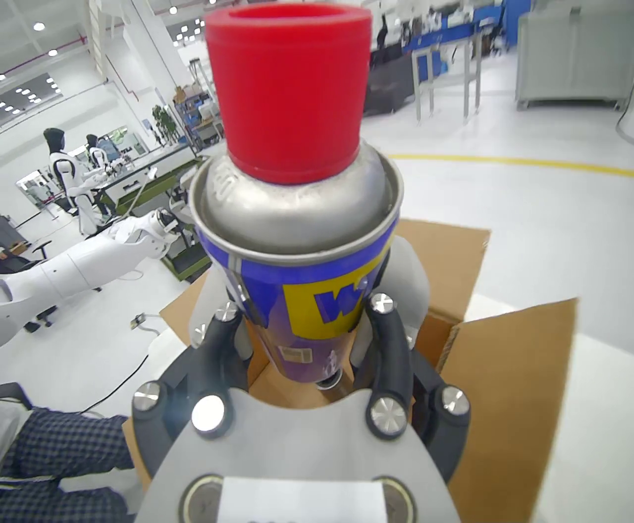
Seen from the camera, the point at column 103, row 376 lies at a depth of 1.47 metres.
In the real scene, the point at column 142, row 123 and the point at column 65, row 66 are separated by 1.84 metres, point to point.
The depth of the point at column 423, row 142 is 2.58 metres.
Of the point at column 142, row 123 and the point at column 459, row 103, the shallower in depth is the point at column 459, row 103.
